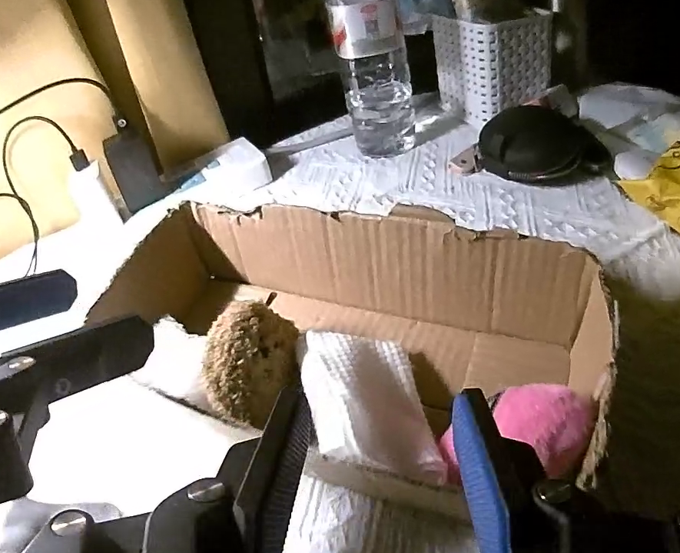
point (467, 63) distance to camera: 42 cm
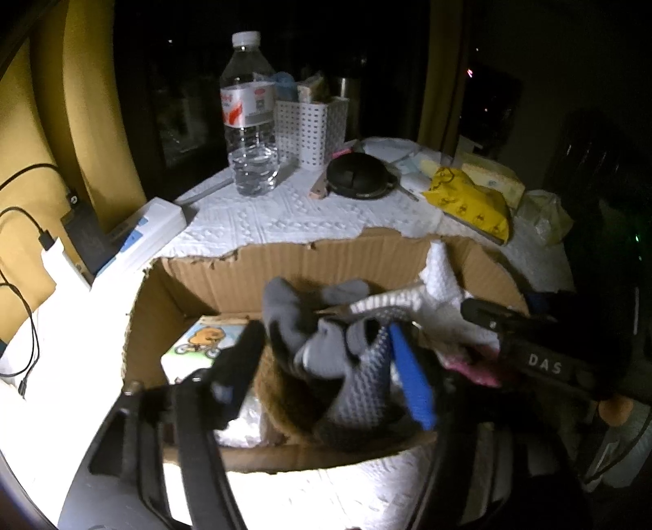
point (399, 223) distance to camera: 31 cm
